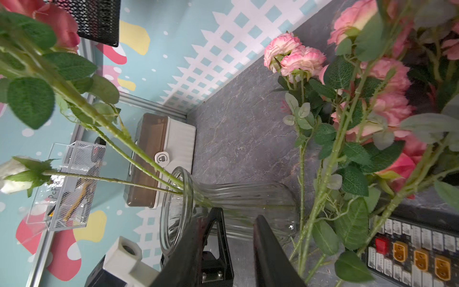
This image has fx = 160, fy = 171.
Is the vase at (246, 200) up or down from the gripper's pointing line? down
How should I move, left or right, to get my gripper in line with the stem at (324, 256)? right
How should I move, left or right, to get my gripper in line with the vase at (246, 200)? right
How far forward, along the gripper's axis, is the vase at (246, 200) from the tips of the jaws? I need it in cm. 12.1 cm
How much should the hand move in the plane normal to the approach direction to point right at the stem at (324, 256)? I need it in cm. 13.7 cm right, then 15.0 cm down
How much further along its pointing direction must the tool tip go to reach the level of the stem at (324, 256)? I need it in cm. 7.1 cm
